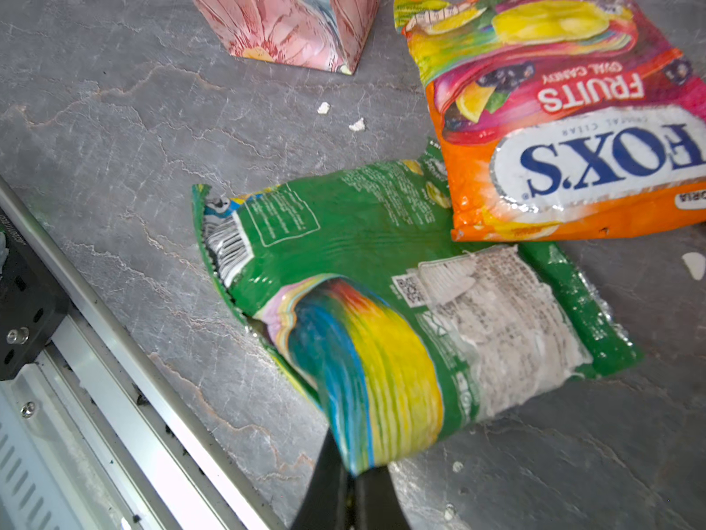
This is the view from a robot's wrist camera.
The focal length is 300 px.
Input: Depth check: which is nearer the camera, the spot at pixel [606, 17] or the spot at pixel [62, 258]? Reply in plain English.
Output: Comparing the spot at pixel [606, 17] and the spot at pixel [62, 258], the smaller distance from the camera belongs to the spot at pixel [606, 17].
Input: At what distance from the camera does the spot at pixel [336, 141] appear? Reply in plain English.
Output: The estimated depth of the spot at pixel [336, 141] from the camera is 20.1 centimeters.
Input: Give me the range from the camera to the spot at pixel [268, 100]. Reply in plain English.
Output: The spot at pixel [268, 100] sits 22.0 centimeters from the camera.
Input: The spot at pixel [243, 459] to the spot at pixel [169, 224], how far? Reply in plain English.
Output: A string stretched from the spot at pixel [243, 459] to the spot at pixel [169, 224] would measure 16.2 centimeters.
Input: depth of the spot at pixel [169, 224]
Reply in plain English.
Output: By my estimate, the spot at pixel [169, 224] is 22.3 centimeters from the camera.
